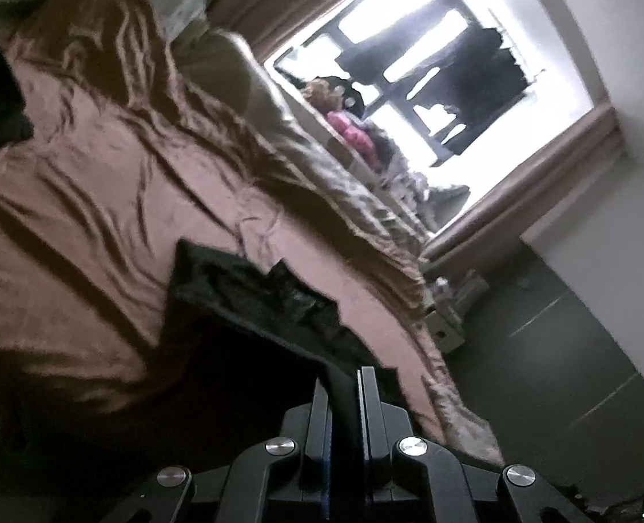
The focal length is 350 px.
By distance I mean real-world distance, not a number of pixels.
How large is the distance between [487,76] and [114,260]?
2405mm

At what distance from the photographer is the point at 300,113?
5.757 ft

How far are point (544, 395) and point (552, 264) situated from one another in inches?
33.99

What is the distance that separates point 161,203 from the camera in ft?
1.85

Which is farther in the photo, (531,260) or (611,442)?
(531,260)

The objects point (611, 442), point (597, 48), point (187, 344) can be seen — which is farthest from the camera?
point (597, 48)

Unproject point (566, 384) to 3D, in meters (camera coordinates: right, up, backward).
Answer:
(1.261, -0.622, -1.419)

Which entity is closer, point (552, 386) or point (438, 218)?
point (552, 386)

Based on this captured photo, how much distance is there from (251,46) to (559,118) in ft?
6.93

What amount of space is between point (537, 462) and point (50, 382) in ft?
6.17

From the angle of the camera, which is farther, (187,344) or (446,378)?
(446,378)

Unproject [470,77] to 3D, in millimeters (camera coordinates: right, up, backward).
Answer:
(959, 1239, -1955)

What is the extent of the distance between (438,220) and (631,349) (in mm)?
1574

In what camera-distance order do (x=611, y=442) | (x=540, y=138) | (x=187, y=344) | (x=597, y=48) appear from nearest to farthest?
(x=187, y=344), (x=611, y=442), (x=597, y=48), (x=540, y=138)

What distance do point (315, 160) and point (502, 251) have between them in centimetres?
151.1

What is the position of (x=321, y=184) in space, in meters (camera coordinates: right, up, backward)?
(-0.003, 0.294, -1.330)

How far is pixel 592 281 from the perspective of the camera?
5.336 feet

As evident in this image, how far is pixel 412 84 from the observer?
227.0cm

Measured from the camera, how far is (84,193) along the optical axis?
40.8 cm

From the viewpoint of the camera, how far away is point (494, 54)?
6.109 feet

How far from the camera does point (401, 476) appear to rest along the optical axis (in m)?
0.07

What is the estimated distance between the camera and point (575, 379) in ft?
4.57

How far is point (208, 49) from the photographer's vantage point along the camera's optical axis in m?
1.03
